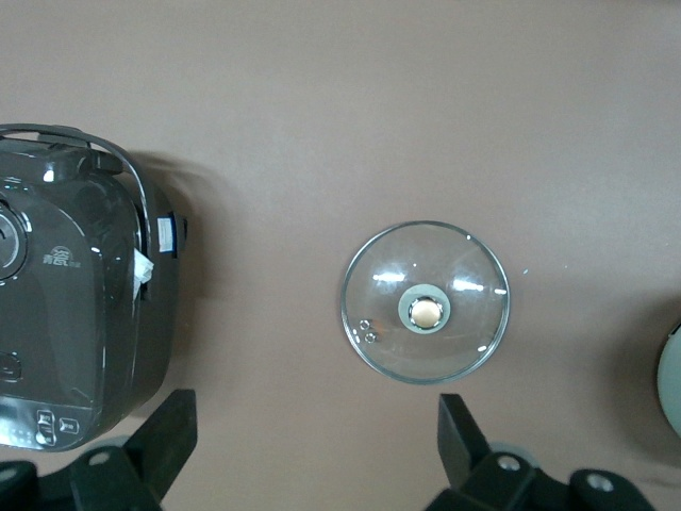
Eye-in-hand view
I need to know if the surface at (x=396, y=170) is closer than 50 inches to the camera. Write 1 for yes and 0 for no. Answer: 1
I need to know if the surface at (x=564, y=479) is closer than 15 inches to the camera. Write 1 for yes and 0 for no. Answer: 0
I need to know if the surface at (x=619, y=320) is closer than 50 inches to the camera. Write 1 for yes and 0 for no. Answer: 1
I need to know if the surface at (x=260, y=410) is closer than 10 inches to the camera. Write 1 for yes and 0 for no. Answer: 0
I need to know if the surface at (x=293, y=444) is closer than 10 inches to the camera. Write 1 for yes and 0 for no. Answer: 0
